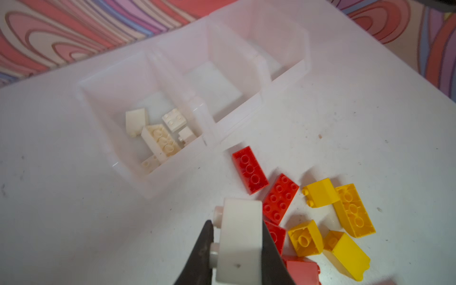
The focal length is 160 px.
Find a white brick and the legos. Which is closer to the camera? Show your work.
White brick: at (240, 246), depth ≈ 7.1 cm
Legos: at (279, 197), depth ≈ 23.7 cm
Compare the depths: 7.1 < 23.7
Closer: white brick
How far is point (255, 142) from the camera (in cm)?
28.8
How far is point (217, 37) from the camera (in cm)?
28.7
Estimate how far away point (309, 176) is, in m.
0.269
